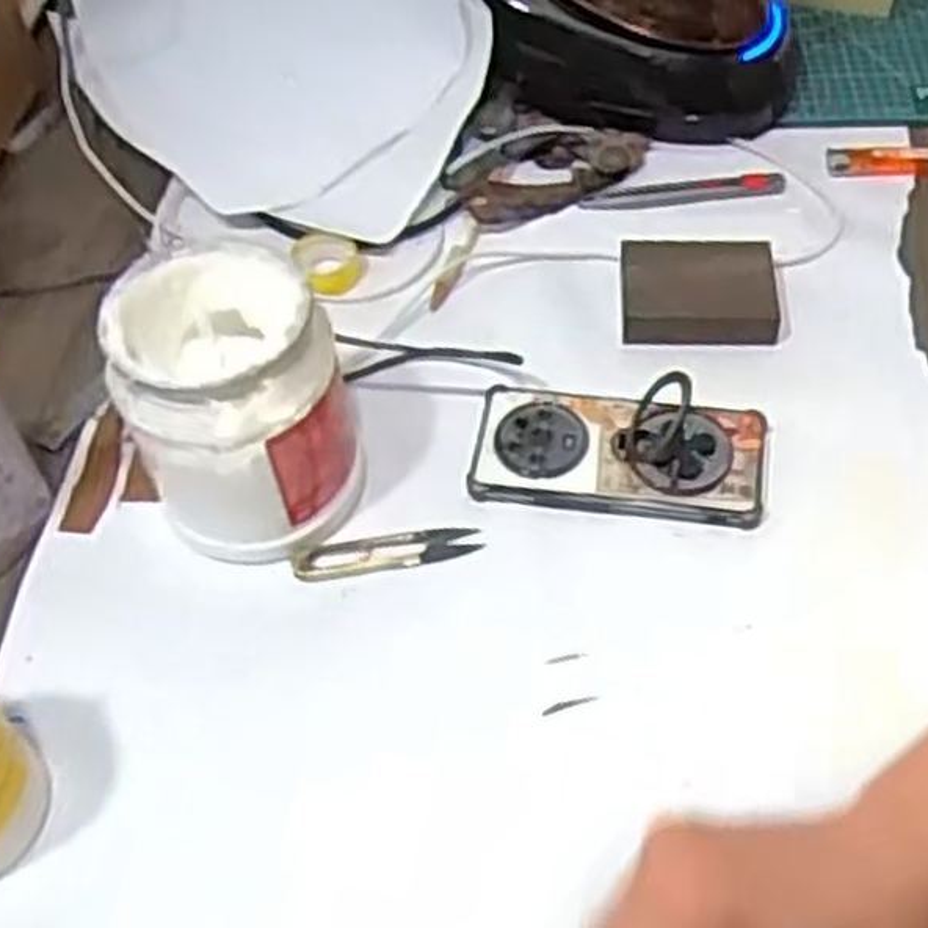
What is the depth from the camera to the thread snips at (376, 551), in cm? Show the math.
Edge pixels: (293, 571), (480, 542)
True span across the view ≈ 10.6 cm
Apparent span = √((480 - 293)² + (571 - 542)²) = 189 px
Focal length ≈ 1200 px
Distance = focal length · true span / apparent span = 1200 · 10.6 / 189 = 67.3 cm
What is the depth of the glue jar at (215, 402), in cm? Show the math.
Edge pixels: (186, 247), (276, 562)
True span across the view ≈ 17.4 cm
Apparent span = √((276 - 186)² + (562 - 247)²) = 328 px
Distance = focal length · true span / apparent span = 1200 · 17.4 / 328 = 63.7 cm
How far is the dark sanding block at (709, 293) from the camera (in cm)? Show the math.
Edge pixels: (621, 295), (779, 296)
True span across the view ≈ 10.7 cm
Apparent span = √((779 - 621)² + (296 - 295)²) = 158 px
Distance = focal length · true span / apparent span = 1200 · 10.7 / 158 = 81.3 cm
